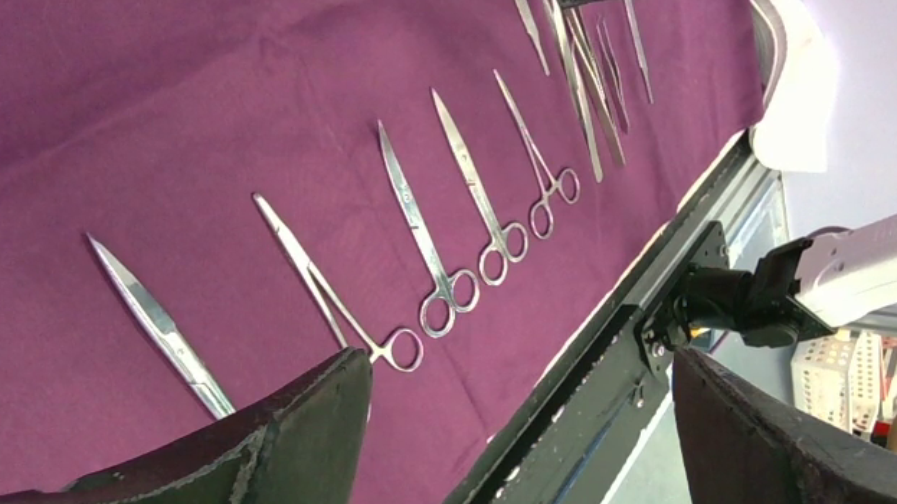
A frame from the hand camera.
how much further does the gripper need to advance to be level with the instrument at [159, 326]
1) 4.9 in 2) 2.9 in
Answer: 2)
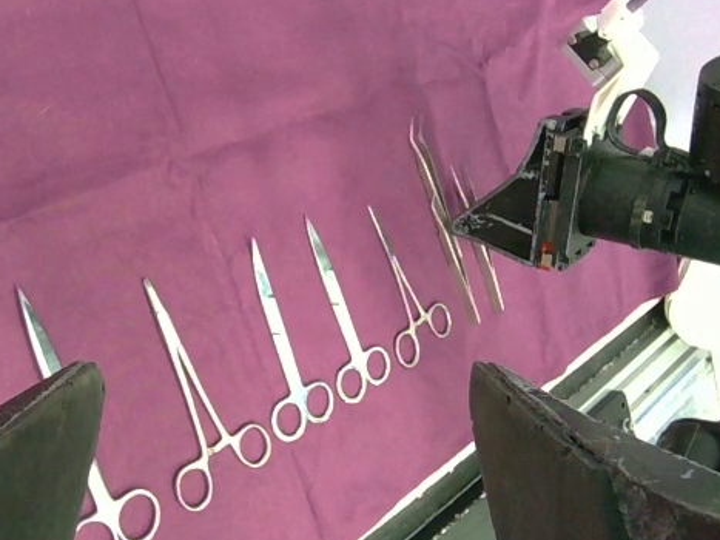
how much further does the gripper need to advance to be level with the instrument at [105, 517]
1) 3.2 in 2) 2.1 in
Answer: 2)
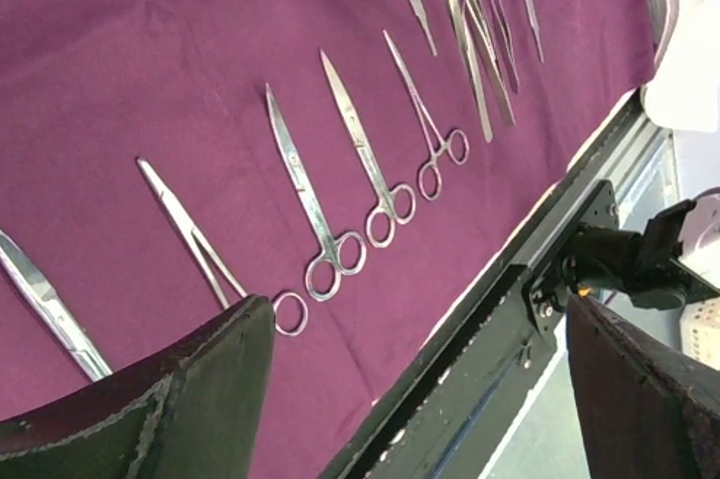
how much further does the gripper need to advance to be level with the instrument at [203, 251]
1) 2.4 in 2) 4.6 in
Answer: 2)
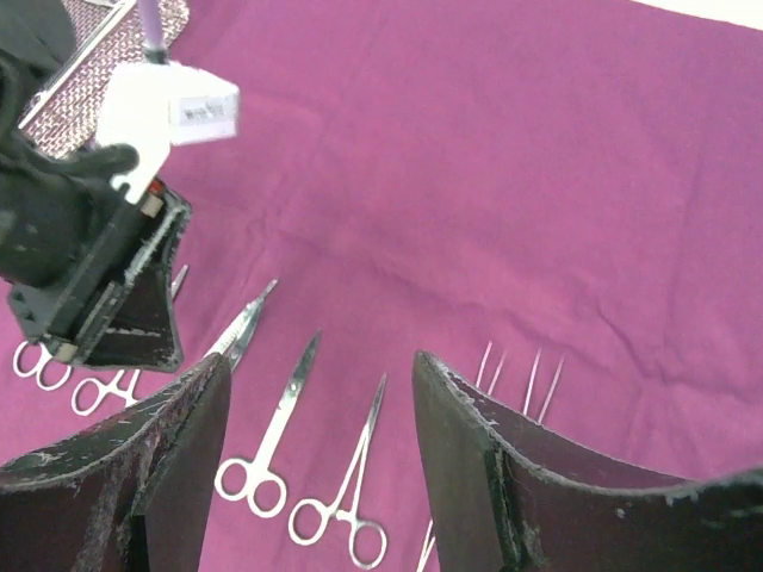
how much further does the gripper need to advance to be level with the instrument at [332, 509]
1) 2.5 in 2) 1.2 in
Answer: 2)
